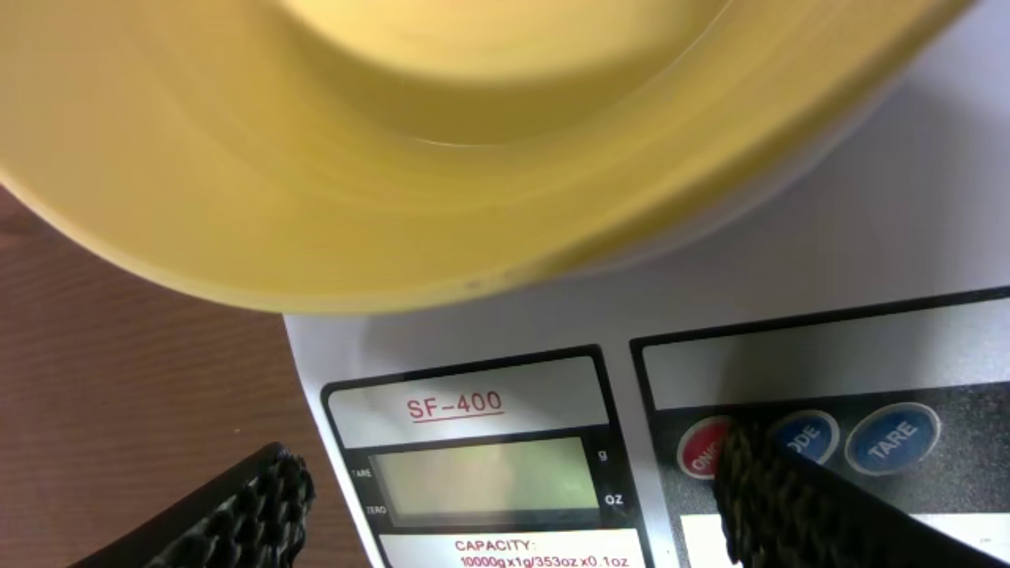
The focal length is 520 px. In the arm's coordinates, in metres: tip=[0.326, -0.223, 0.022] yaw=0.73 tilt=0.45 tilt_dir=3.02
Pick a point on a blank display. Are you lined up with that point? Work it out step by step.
Blank display: pixel (491, 483)
Going straight down, the gripper lands at: (524, 440)
Error right in the image ≈ -0.008 m
Error up in the image ≈ -0.012 m
Image right, in the arm's axes = (cos(yaw), sin(yaw)) = (cos(0.73), sin(0.73)) = (0.745, 0.667)
Image up, in the arm's axes = (-sin(yaw), cos(yaw)) = (-0.667, 0.745)
Move = error right × image right + error up × image up = -0.008 × (0.745, 0.667) + (-0.012) × (-0.667, 0.745) = (0.002, -0.014) m
Goal = tip + move = (0.326, -0.223) + (0.002, -0.014) = (0.328, -0.237) m
Length of the move = √(0.002² + (-0.014)²) = 0.014 m
Lined up (within 0.02 m)? 0.014 < 0.02, so yes
